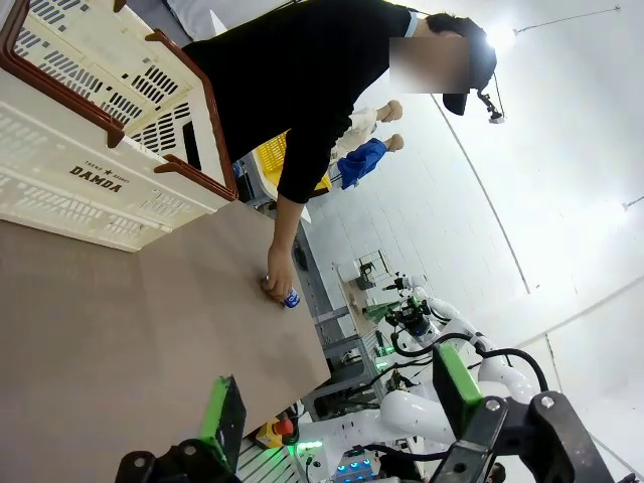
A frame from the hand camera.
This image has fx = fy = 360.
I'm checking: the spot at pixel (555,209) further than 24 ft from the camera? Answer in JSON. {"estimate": false}
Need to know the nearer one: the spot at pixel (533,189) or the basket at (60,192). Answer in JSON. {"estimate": "basket at (60,192)"}
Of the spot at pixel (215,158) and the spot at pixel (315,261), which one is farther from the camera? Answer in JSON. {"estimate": "spot at pixel (315,261)"}
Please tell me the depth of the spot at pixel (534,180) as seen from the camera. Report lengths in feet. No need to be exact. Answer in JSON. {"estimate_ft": 11}
